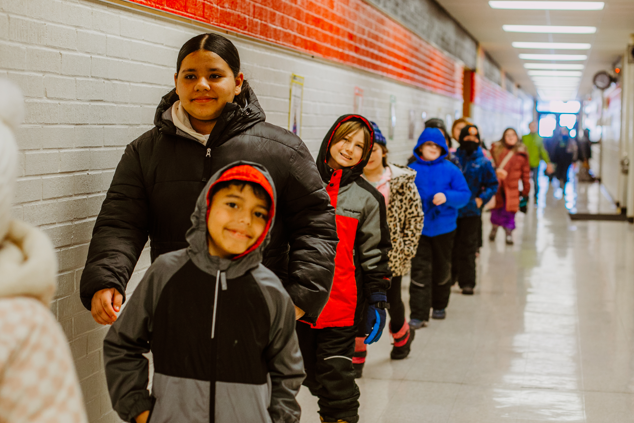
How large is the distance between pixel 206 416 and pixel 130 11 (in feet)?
5.66

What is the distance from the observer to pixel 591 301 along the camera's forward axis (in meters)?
6.39

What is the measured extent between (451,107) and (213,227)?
1058cm

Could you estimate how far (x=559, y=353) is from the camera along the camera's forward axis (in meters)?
4.94

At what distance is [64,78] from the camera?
2.54 m

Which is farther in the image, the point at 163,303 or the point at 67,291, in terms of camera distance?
the point at 67,291

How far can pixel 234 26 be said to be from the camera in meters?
3.91

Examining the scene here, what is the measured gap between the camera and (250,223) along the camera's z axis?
1.91m

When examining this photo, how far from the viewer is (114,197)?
239 cm

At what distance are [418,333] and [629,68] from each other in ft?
32.8

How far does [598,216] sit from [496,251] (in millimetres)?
4264

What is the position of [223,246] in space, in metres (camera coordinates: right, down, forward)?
(-0.24, 0.09, 1.90)

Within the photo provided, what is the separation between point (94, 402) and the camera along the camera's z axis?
9.34ft

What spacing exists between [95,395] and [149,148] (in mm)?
1025

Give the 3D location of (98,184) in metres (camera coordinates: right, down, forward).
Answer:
(-0.82, -0.10, 2.82)

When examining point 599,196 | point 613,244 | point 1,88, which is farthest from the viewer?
point 599,196

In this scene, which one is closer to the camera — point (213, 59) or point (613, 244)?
point (213, 59)

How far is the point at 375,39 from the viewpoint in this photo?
710cm

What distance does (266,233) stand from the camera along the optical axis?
6.33 feet

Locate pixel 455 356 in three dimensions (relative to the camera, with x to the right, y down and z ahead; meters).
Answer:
(0.91, 0.95, 4.88)

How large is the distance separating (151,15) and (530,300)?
4510mm

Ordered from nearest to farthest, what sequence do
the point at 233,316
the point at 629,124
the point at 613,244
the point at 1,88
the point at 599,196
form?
the point at 1,88
the point at 233,316
the point at 613,244
the point at 629,124
the point at 599,196

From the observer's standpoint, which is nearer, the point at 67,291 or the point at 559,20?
the point at 67,291
